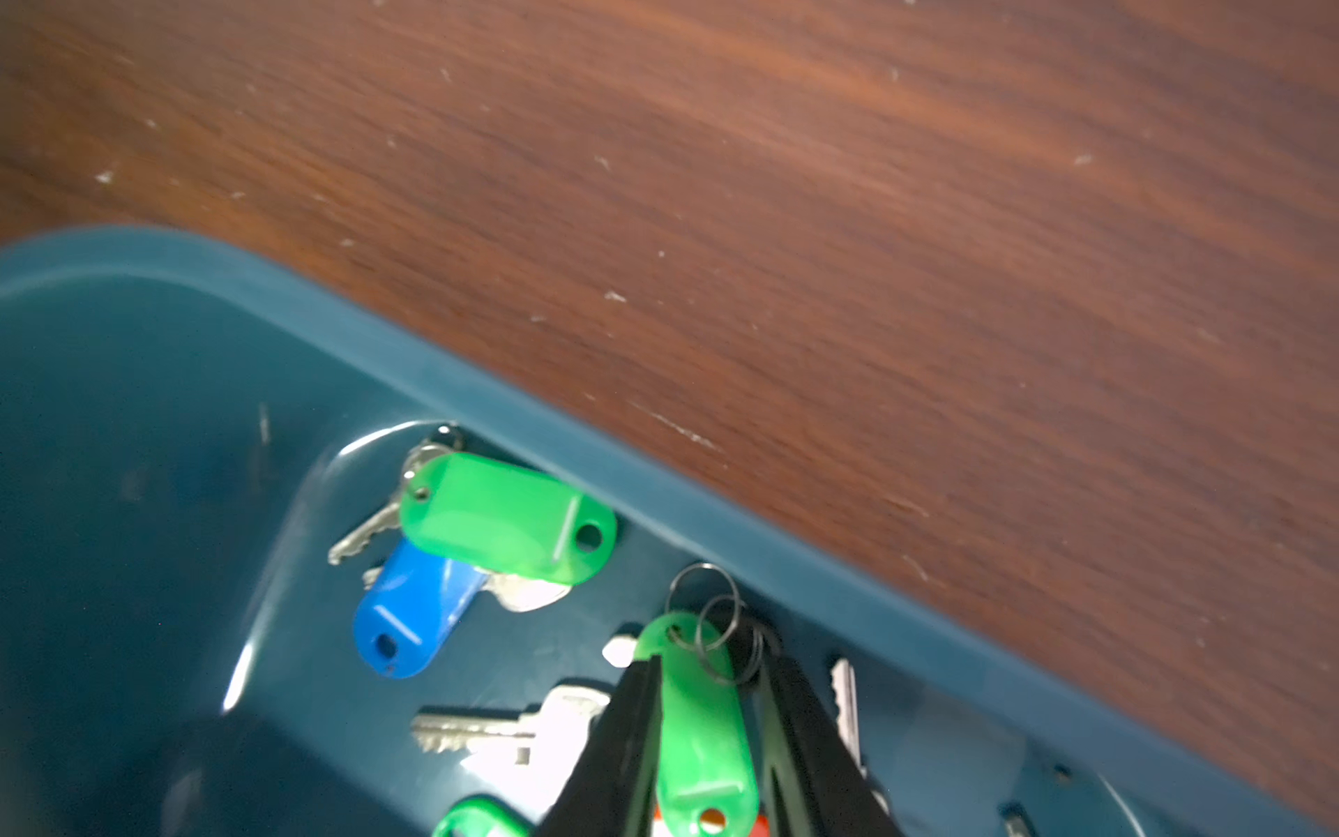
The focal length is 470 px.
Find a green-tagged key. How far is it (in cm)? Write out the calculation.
Position in the image: (485, 513)
Endpoints: (404, 491), (612, 548)
Size in pixels = sqrt((612 - 404)**2 + (548 - 491)**2) = 216 px
Physical size ~ 5.1 cm
Distance = focal length * physical size / size in pixels = 470 * 5.1 / 216 = 11.1 cm
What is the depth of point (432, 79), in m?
0.133
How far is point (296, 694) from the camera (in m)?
0.122
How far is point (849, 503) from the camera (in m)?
0.116
